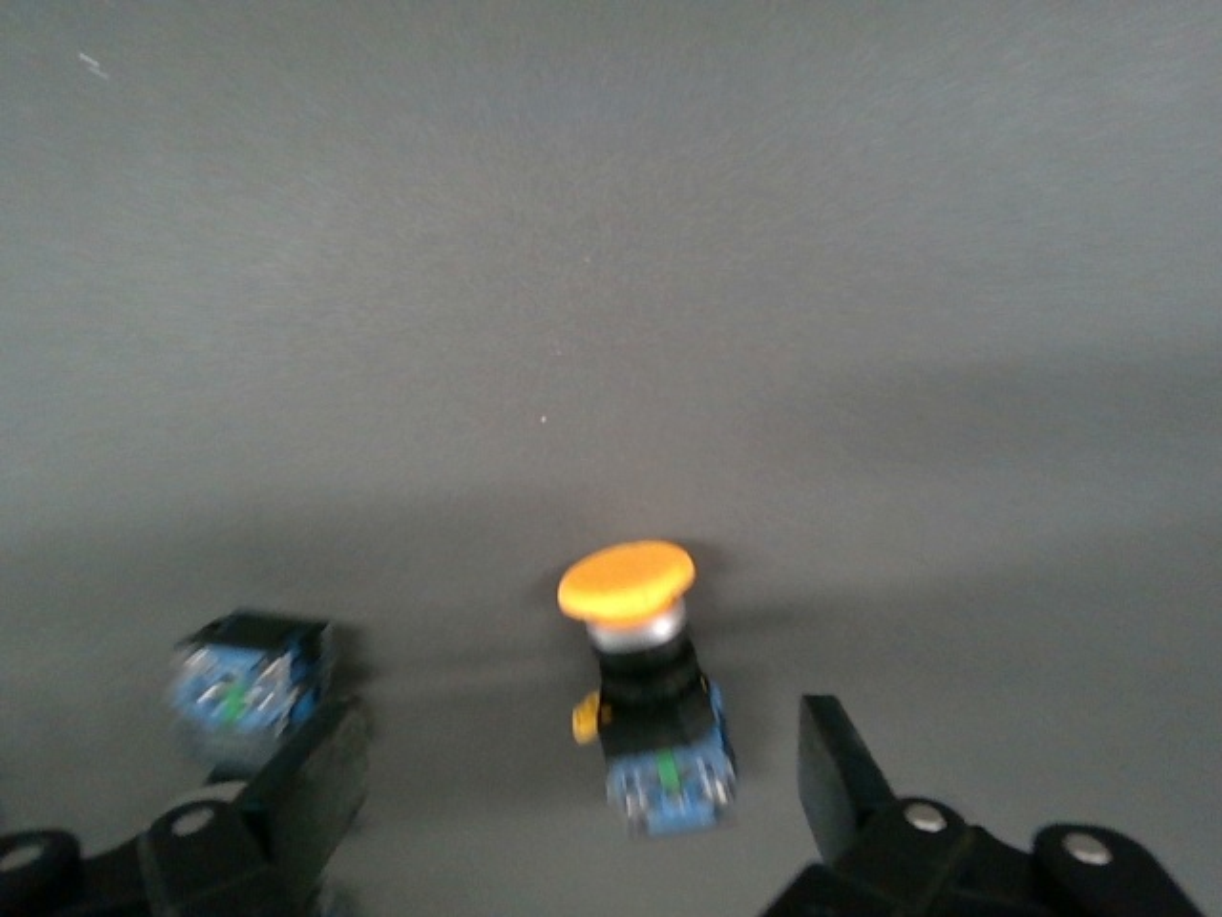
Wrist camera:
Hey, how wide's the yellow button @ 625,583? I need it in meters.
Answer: 0.04 meters.
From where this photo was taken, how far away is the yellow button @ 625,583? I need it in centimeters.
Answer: 20 centimeters.
